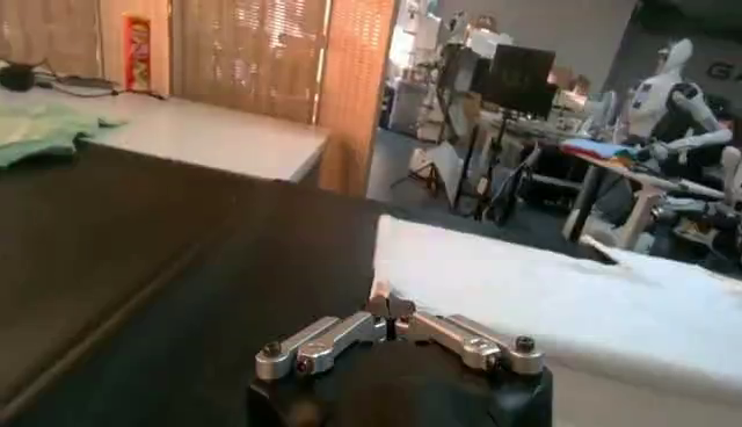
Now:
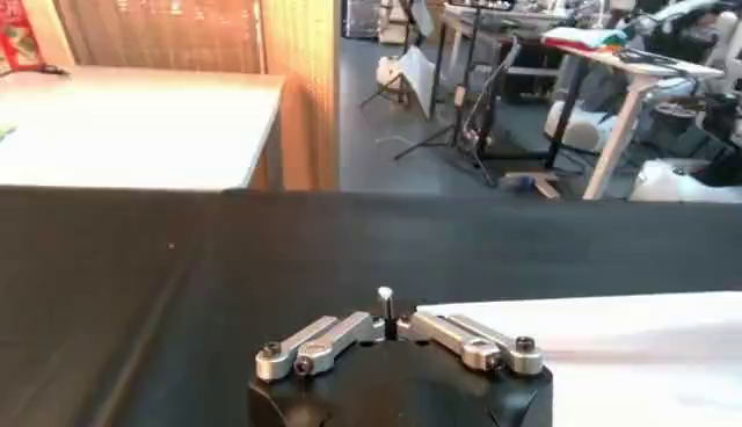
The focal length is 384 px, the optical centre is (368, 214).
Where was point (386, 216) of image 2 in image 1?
[396, 216]
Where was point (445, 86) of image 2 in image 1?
[472, 183]
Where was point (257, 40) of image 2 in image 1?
[315, 101]
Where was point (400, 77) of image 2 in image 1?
[431, 166]
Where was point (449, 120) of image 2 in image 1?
[470, 208]
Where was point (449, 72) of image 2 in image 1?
[476, 170]
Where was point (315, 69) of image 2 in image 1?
[358, 125]
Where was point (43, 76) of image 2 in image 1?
[148, 97]
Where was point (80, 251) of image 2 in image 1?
[167, 191]
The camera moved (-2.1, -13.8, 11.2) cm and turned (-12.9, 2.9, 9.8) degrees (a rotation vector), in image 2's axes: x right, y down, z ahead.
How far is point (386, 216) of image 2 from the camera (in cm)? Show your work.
In image 1: (396, 216)
Lens distortion: small
Corrected for the turn = (396, 216) rotated by (12.9, -2.9, -9.8) degrees = (369, 125)
Parallax in y = 125 - 216 = -91 px
Pixels from centre = 125 - 214 = -89 px
Depth = (focal length · move down - pixels from centre · move ahead) / parallax = (384 · (-13.8) - (-89) · 11.2) / (-91) = (-5299.2 - (-996.8)) / (-91) = -4302.4 / (-91) = 47.3 cm
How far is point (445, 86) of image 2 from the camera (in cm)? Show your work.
In image 1: (472, 183)
Lens distortion: small
Corrected for the turn = (472, 183) rotated by (12.9, -2.9, -9.8) degrees = (441, 78)
Parallax in y = 78 - 86 = -8 px, too small to triangulate
Depth ≈ 362.6 cm
